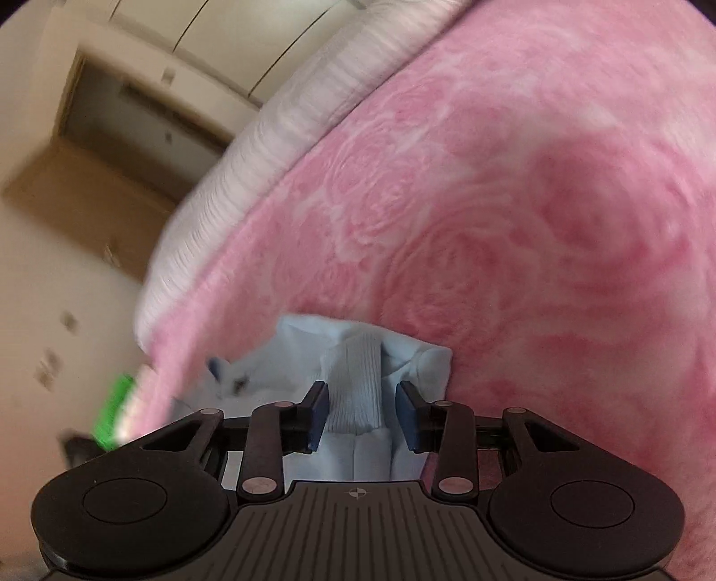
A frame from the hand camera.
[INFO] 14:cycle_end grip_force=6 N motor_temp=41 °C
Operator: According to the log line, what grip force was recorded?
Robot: A force of 6 N
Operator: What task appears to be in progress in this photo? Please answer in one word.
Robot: Folding
Operator: Please estimate how far point <527, 152> lies from the ribbed cuff @ <355, 385>. Reply in plain English.
Robot: The straight-line distance between point <527, 152> and the ribbed cuff @ <355, 385> is 15.0 centimetres.
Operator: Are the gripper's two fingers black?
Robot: Yes, both of the gripper's fingers are black.
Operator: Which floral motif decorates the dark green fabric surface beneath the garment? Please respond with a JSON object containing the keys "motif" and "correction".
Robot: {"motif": "roses", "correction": "The fabric surface is pink, not dark green."}
